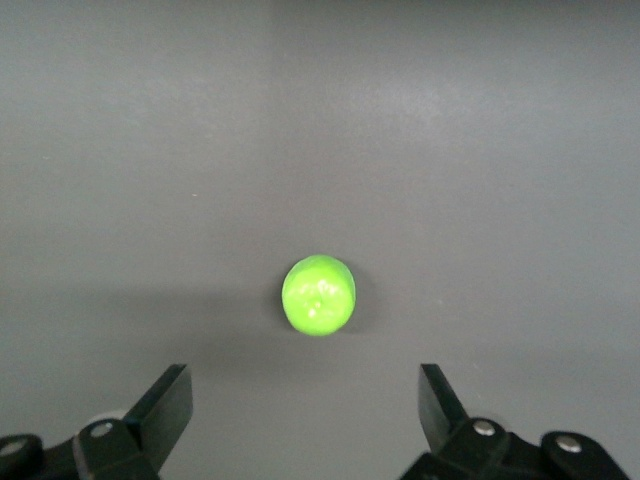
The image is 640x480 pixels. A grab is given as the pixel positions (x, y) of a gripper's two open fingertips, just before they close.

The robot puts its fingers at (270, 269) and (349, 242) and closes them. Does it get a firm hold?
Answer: No

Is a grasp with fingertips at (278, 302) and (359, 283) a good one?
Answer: Yes

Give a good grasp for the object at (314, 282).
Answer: [[274, 289], [362, 297]]

